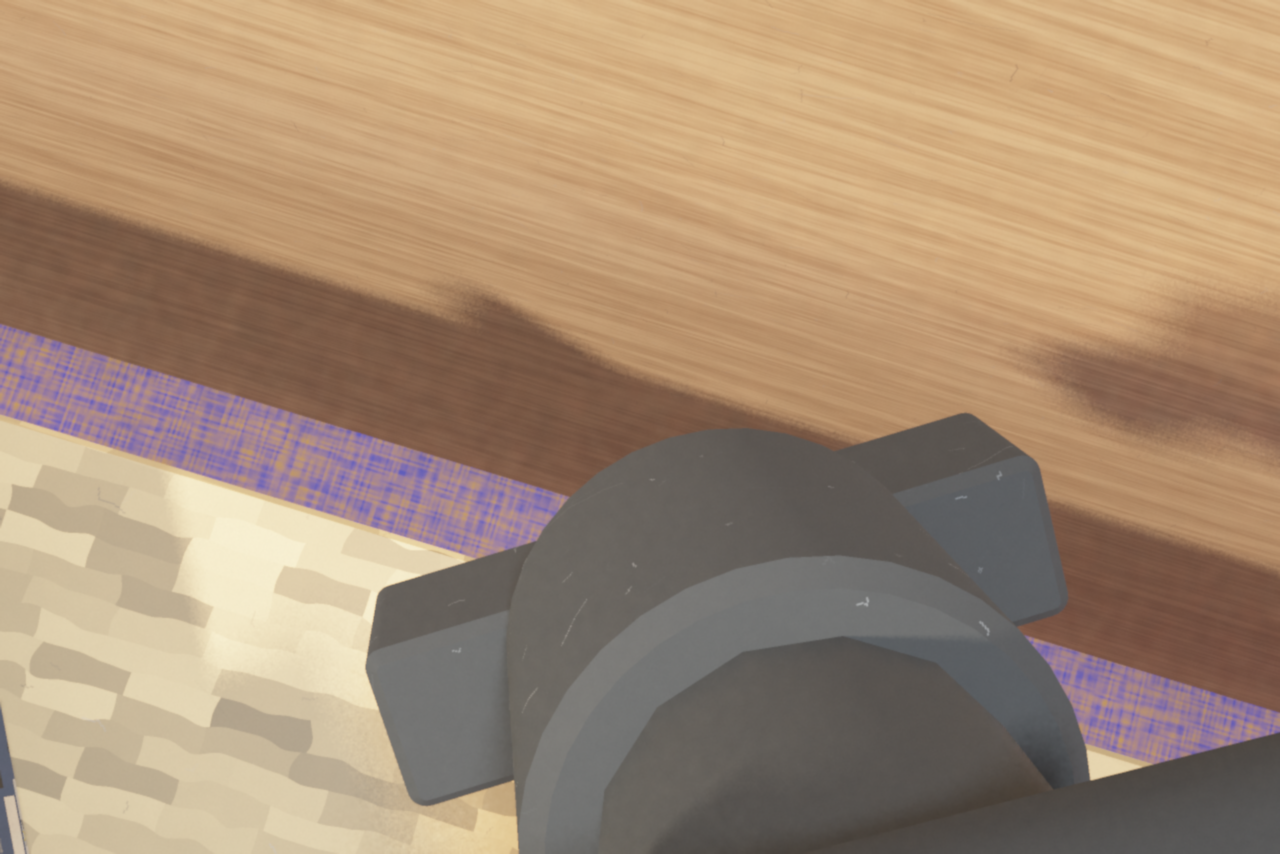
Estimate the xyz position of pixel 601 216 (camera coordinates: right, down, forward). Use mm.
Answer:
(-13, -71, 548)

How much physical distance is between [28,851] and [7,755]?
30mm

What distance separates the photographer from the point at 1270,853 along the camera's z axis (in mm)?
116

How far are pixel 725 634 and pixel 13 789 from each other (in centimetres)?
37.8

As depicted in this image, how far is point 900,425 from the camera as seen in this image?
71.3 cm

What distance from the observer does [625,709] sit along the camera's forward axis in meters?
0.188

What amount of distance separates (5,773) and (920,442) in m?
0.334

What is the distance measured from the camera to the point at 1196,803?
0.124 meters

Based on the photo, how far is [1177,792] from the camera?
127 mm

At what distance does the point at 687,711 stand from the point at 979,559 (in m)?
0.097

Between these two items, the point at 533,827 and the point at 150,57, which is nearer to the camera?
the point at 533,827

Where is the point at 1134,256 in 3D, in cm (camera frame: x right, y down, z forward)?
(13.5, -4.7, 44.3)

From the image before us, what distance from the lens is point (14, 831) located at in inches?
19.17

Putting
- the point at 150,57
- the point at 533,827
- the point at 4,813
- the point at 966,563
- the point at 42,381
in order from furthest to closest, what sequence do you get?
the point at 42,381 → the point at 150,57 → the point at 4,813 → the point at 966,563 → the point at 533,827

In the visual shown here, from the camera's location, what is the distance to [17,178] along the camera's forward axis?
751mm

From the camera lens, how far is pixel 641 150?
18.71 inches

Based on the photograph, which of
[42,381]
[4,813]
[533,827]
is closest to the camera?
[533,827]

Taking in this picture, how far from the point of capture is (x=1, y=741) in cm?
49.5

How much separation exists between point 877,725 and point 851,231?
34.0 centimetres

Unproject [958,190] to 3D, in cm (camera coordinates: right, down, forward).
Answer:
(8.5, -6.3, 43.4)

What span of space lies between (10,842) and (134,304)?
0.561 m

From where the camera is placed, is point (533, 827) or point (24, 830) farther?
point (24, 830)

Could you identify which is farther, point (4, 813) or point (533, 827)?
point (4, 813)
